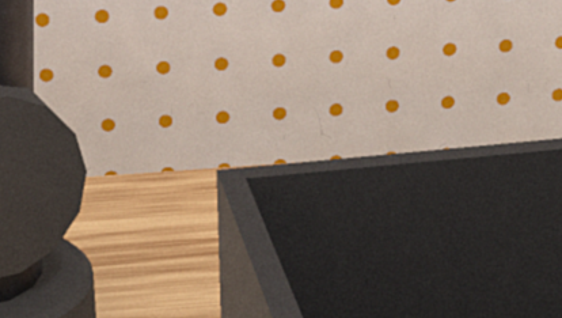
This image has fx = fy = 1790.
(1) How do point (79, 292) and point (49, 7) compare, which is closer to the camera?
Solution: point (79, 292)
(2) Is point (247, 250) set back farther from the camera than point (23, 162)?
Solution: no
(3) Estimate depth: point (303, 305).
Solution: 692mm
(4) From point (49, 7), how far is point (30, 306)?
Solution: 303mm
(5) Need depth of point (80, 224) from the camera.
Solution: 1009mm
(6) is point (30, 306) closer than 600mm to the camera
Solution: no
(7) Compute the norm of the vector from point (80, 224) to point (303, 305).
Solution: 340mm
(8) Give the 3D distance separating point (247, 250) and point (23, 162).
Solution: 233mm
